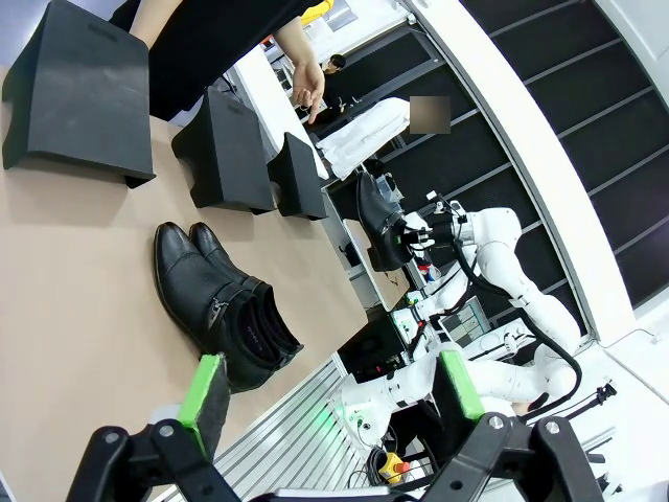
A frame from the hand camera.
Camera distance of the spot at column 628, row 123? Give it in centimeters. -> ~346.1 centimetres
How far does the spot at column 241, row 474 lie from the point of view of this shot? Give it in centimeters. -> ~61.7 centimetres
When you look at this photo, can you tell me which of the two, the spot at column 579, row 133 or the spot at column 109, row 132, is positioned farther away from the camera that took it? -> the spot at column 579, row 133
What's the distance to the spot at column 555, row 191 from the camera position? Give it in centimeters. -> ~399.1 centimetres
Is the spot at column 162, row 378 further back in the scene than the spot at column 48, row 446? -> yes
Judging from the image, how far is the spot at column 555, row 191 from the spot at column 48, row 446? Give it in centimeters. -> ~485.0 centimetres
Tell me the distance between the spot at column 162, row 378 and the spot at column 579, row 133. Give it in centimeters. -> ~490.5 centimetres
